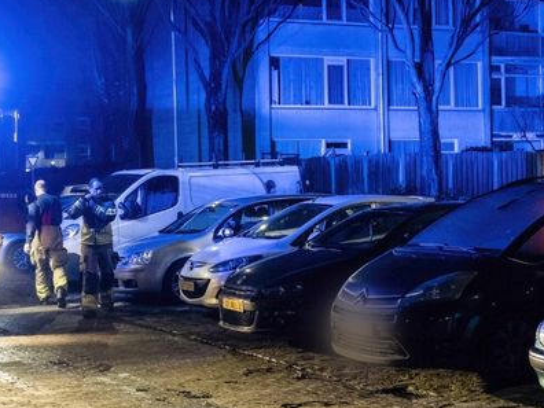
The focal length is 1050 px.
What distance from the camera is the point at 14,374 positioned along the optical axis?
32.2 feet

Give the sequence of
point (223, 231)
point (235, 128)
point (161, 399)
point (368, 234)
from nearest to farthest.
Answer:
point (161, 399), point (368, 234), point (223, 231), point (235, 128)

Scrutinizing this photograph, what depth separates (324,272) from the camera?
10.9m

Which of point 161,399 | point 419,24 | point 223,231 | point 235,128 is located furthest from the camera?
point 235,128

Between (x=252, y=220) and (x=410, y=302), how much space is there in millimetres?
7458

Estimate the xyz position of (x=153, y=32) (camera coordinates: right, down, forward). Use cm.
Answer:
(-394, -569, 3475)

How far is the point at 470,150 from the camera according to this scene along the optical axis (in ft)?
108

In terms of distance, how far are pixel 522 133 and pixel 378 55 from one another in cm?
659

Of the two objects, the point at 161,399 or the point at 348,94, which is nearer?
the point at 161,399

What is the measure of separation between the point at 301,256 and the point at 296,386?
2.52 m

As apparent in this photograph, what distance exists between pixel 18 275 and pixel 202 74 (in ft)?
38.2

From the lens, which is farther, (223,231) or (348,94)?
(348,94)

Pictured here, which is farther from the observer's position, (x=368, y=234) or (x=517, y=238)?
(x=368, y=234)

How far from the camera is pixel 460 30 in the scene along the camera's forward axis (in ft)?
88.7

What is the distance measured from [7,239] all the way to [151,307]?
5.72 m

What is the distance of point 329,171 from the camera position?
32.7 m

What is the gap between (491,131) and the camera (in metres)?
40.0

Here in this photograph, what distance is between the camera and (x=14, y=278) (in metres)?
20.0

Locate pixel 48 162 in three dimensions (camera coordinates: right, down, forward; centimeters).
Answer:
(-833, -154, 3932)

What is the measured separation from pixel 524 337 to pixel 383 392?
51.2 inches

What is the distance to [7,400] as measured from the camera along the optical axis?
8558mm

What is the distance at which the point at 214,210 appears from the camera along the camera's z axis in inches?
653

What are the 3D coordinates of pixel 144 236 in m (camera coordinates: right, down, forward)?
(-2.12, 0.55, 17.53)
